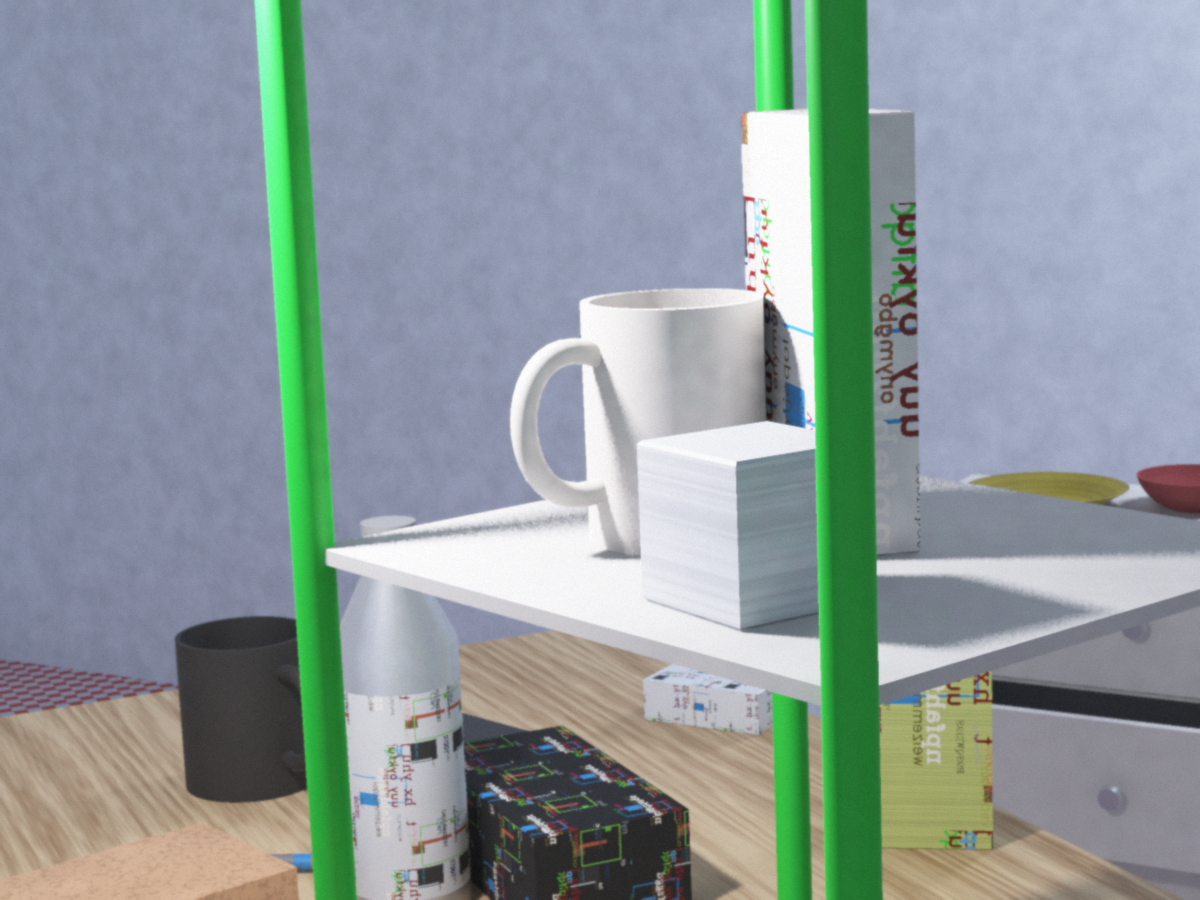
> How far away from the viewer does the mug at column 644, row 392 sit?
approx. 32.8 in
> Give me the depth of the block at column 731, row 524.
approx. 28.5 in
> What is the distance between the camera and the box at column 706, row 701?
approx. 59.7 in
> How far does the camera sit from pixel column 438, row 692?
approx. 46.3 in
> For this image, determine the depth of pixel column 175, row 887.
approx. 44.0 in
